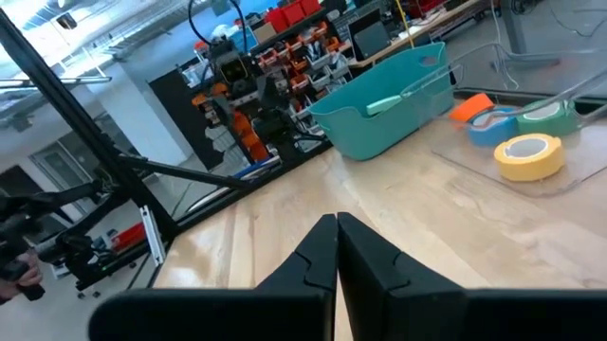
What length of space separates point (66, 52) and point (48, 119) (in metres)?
1.189

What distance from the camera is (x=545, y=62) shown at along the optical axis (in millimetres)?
2602

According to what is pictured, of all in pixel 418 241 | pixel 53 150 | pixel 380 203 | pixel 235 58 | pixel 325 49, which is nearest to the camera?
pixel 418 241

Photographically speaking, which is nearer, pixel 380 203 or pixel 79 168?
pixel 380 203

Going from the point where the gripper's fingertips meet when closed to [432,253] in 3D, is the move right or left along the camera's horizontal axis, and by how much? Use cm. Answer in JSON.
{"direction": "right", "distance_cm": 12.4}

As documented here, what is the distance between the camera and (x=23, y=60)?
0.607 meters

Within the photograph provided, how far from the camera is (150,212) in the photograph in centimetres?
74.2

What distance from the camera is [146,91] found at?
465.8 centimetres

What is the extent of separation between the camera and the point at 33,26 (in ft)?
11.408

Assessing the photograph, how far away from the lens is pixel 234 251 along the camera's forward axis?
0.555 metres

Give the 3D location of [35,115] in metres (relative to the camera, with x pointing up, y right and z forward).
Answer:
(0.824, -3.820, 4.311)

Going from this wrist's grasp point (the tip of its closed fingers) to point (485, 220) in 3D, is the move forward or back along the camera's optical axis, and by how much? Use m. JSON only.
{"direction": "forward", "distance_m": 0.219}

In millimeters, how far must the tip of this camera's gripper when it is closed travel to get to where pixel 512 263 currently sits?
245

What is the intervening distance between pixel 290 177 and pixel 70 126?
1.616 feet

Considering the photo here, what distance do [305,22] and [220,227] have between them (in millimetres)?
1941

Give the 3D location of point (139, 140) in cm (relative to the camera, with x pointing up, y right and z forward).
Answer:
(51.3, -260.4, 481.4)

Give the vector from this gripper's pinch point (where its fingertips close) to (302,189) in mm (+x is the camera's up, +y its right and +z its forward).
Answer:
(-16, -17, 530)

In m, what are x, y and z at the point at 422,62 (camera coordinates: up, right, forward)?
(0.238, 0.253, 0.661)

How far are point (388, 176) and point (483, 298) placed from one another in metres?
0.487

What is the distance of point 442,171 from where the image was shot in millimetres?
444

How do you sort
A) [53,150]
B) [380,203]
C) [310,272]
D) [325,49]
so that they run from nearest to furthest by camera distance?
[310,272] < [380,203] < [325,49] < [53,150]

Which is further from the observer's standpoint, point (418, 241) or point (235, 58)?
point (235, 58)

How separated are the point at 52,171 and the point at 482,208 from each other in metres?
5.667

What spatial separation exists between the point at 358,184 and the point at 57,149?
17.784 ft

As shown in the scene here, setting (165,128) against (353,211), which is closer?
(353,211)

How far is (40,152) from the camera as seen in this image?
4.379m

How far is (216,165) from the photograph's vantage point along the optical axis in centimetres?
414.0
